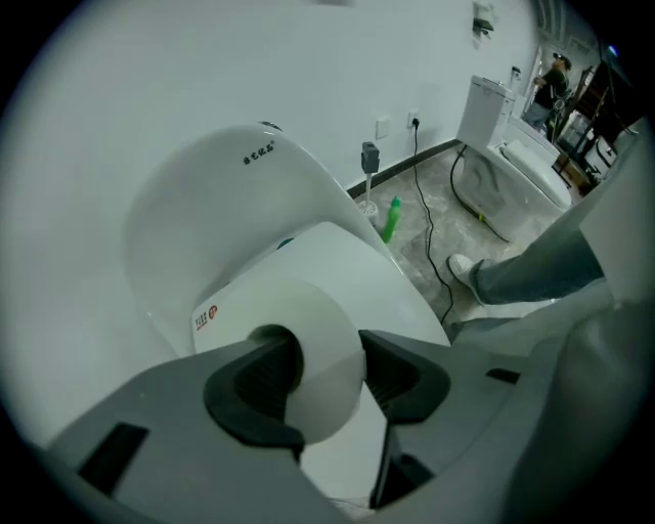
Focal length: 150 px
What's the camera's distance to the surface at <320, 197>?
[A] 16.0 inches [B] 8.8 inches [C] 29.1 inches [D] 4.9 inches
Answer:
B
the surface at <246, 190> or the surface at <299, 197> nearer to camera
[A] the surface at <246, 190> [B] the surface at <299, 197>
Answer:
A
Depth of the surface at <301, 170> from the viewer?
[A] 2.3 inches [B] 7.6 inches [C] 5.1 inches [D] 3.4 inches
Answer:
B
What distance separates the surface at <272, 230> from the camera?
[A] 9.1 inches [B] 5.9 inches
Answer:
A
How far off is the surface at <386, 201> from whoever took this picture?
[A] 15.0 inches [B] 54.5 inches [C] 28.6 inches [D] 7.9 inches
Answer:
C
